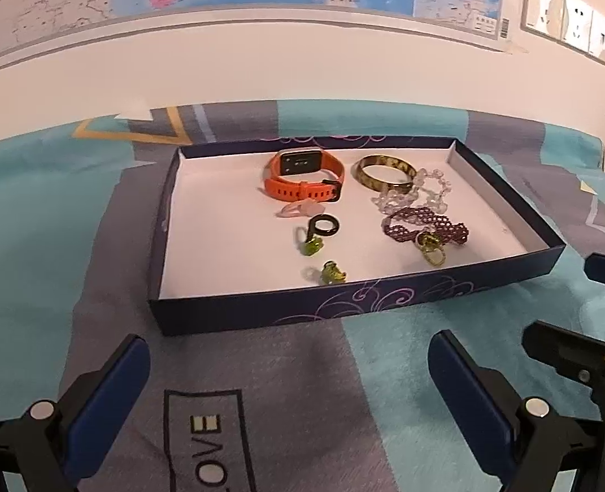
[request] Give me the range from the camera to the spot at 288,294. Measure in centimetres. Just the number.
[reply] 17.8
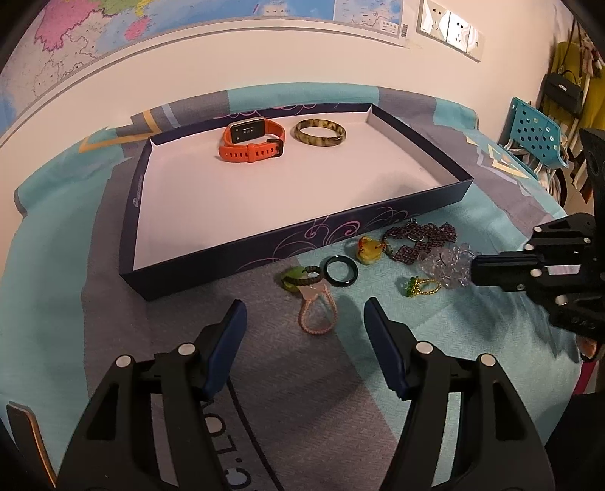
[request] Give me the range from the camera to the spot at 354,414. Measure in centimetres. Just the number.
[reply] 9.2
